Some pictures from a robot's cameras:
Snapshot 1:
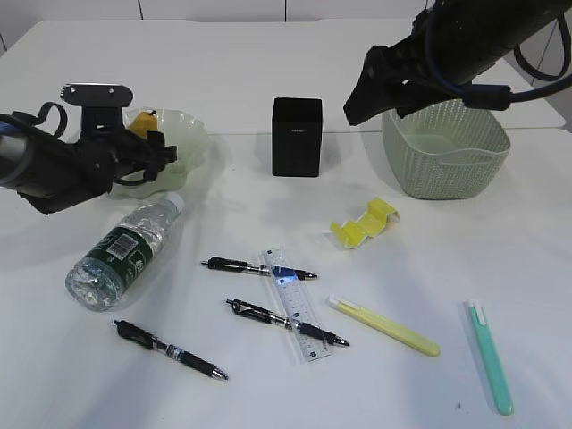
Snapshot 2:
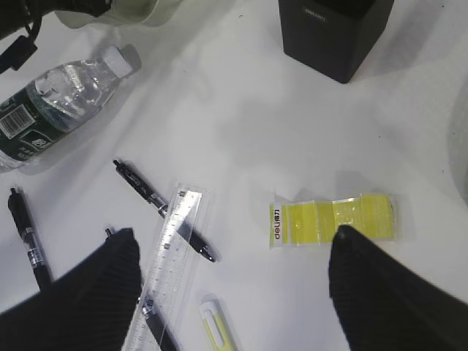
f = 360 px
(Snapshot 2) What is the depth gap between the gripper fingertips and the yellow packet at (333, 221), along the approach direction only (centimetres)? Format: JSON {"result_cm": 16.5}
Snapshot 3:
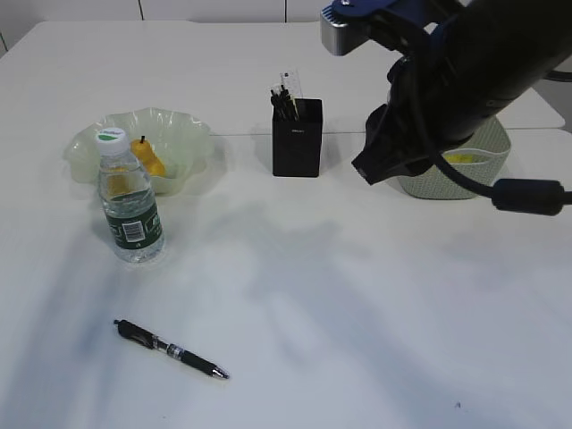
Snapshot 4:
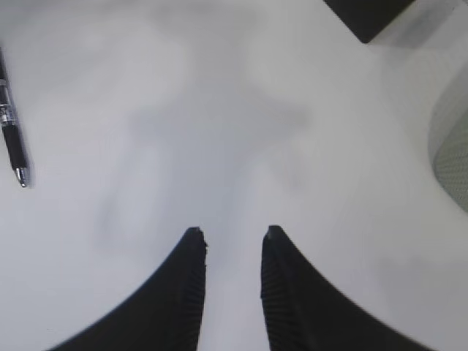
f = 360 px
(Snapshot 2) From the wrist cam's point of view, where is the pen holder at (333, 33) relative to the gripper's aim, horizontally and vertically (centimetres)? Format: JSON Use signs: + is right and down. {"right_cm": 8.4, "down_cm": -4.8}
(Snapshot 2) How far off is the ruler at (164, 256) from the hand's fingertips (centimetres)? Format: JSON {"result_cm": 23.6}
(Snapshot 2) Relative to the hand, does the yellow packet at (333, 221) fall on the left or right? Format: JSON {"result": "right"}
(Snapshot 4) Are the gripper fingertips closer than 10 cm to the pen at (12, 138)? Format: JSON {"result": false}
